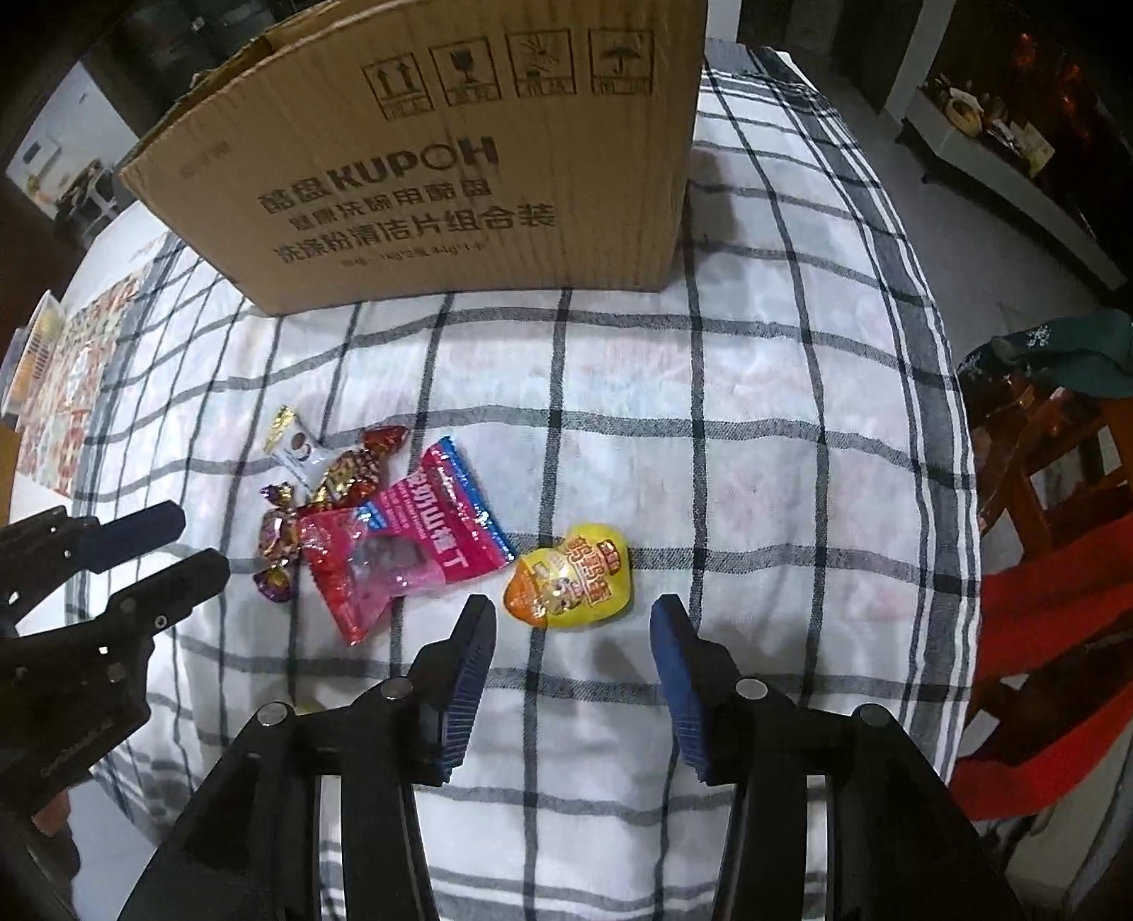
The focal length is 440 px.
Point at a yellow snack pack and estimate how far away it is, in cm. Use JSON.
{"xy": [571, 578], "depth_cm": 15.0}
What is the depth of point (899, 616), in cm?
14.9
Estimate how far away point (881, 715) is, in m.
0.062
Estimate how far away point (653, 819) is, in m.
0.140
